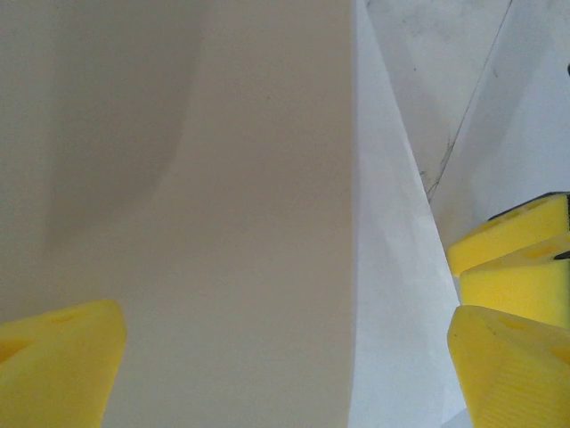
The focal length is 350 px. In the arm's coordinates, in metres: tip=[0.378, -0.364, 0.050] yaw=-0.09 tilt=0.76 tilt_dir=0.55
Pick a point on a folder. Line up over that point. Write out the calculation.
Folder: pixel (223, 224)
Going straight down, the gripper lands at: (228, 289)
Offset right in the picture ≈ -0.002 m
Offset up in the picture ≈ 0.023 m
Picture right, in the arm's axes = (cos(yaw), sin(yaw)) = (cos(-0.09), sin(-0.09)) = (0.996, -0.090)
Picture up, in the arm's axes = (-sin(yaw), cos(yaw)) = (0.090, 0.996)
Move = offset right × picture right + offset up × picture up = -0.002 × (0.996, -0.090) + 0.023 × (0.090, 0.996) = (0.000, 0.023) m
Target = tip + move = (0.378, -0.364) + (0.000, 0.023) = (0.378, -0.341) m
Distance to move = √(0.000² + 0.023²) = 0.023 m
Lined up to begin with (within 0.02 m)? 0.023 ≥ 0.02, so no
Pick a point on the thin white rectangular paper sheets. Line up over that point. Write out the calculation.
Thin white rectangular paper sheets: pixel (392, 294)
Going straight down, the gripper lands at: (228, 289)
Offset right in the picture ≈ 0.093 m
Offset up in the picture ≈ -0.020 m
Picture right, in the arm's axes = (cos(yaw), sin(yaw)) = (cos(-0.09), sin(-0.09)) = (0.996, -0.090)
Picture up, in the arm's axes = (-sin(yaw), cos(yaw)) = (0.090, 0.996)
Move = offset right × picture right + offset up × picture up = 0.093 × (0.996, -0.090) + (-0.020) × (0.090, 0.996) = (0.091, -0.028) m
Target = tip + move = (0.378, -0.364) + (0.091, -0.028) = (0.469, -0.392) m
Distance to move = √(0.091² + (-0.028)²) = 0.095 m
Lined up to begin with (within 0.02 m)? 0.095 ≥ 0.02, so no
